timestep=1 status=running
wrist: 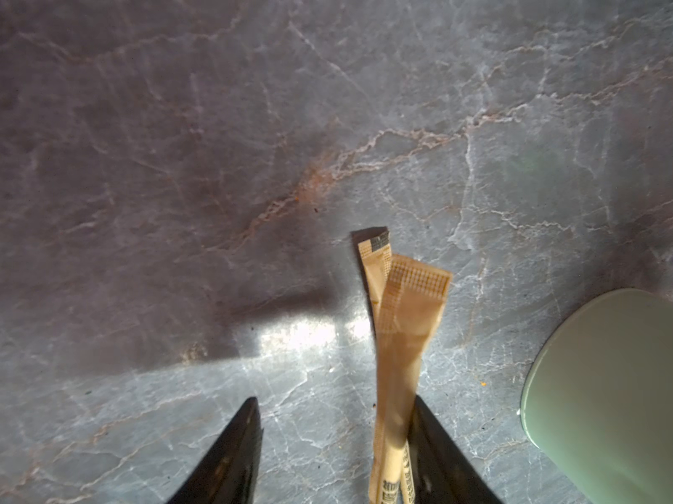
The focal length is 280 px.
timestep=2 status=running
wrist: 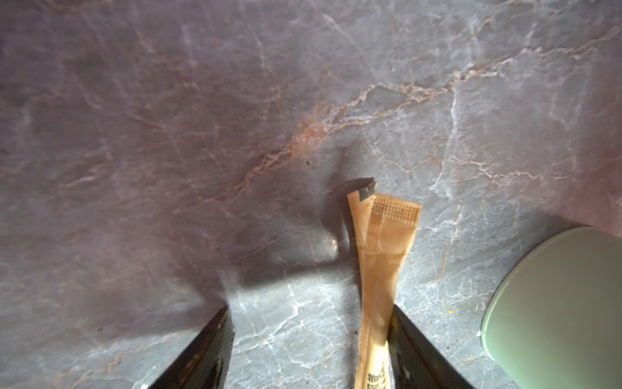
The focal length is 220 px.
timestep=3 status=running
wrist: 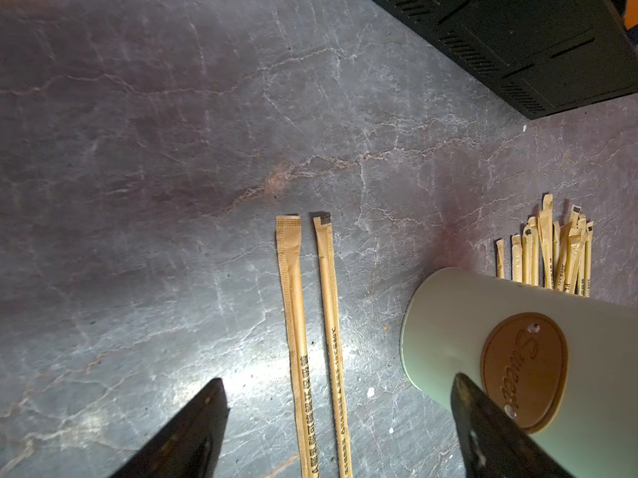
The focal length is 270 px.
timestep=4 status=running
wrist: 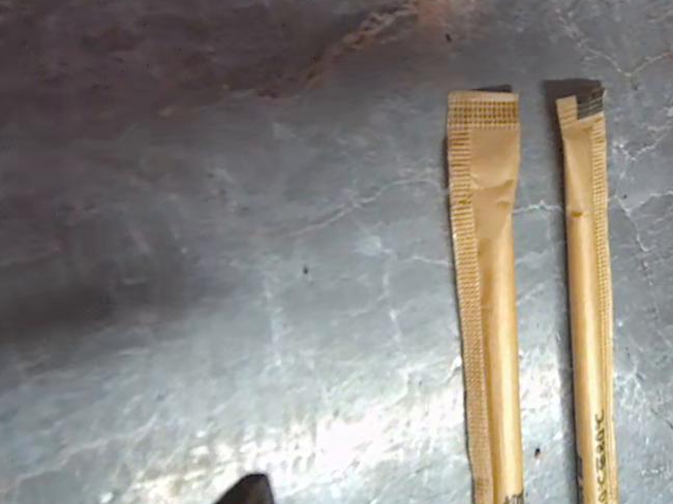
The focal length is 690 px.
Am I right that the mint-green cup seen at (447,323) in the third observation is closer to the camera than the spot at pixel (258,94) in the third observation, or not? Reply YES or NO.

NO

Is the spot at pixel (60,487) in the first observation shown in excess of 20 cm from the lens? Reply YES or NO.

NO

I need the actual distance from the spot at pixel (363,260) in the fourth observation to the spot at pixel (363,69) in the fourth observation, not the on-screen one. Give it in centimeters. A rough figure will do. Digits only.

3

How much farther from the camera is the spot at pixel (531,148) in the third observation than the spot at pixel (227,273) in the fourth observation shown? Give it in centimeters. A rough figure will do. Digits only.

13

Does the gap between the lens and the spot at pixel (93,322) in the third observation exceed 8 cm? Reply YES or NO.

YES

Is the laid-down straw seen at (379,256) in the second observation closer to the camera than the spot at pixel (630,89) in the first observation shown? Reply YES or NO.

YES

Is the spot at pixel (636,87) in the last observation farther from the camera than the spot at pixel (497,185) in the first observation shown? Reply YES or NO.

YES

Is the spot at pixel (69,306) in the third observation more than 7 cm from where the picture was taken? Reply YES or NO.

YES

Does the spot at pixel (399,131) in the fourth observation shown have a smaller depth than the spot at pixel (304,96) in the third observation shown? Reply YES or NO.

YES

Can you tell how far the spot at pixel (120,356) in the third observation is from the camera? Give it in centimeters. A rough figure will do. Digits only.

13

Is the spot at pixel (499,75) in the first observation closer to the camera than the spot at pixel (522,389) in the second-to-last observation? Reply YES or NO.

YES

